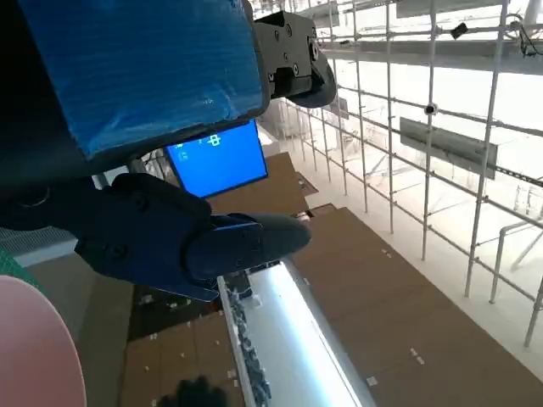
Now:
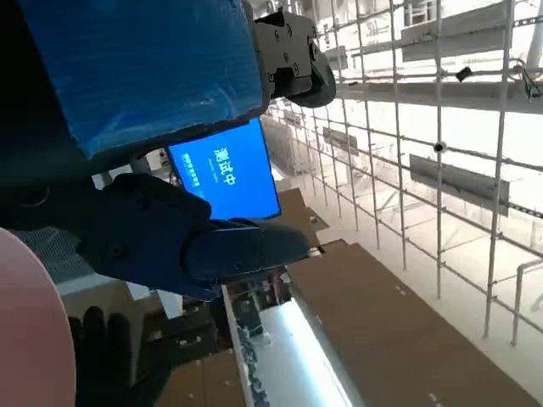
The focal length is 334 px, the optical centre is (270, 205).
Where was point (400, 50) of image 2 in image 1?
[393, 5]
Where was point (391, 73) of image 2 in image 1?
[384, 30]
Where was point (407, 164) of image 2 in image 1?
[397, 128]
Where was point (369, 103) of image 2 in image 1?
[360, 63]
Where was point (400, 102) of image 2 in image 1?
[392, 62]
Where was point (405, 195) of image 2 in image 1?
[394, 159]
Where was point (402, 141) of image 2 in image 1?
[393, 103]
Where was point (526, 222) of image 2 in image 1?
[511, 185]
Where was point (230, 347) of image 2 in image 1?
[220, 308]
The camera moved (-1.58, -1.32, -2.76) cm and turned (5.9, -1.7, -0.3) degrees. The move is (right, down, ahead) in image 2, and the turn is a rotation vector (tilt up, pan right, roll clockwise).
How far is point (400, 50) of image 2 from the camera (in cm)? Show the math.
In image 1: (393, 5)
Lens distortion: small
With the camera's turn undone = (393, 5) rotated by (-5.9, 1.7, 0.3) degrees = (398, 48)
Parallax in x = 398 - 400 = -2 px, too small to triangulate
Depth ≈ 325.8 cm
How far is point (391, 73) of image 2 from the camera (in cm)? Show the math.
In image 1: (384, 30)
Lens distortion: small
With the camera's turn undone = (384, 30) rotated by (-5.9, 1.7, 0.3) degrees = (390, 71)
Parallax in y = 71 - 73 = -2 px, too small to triangulate
Depth ≈ 349.6 cm
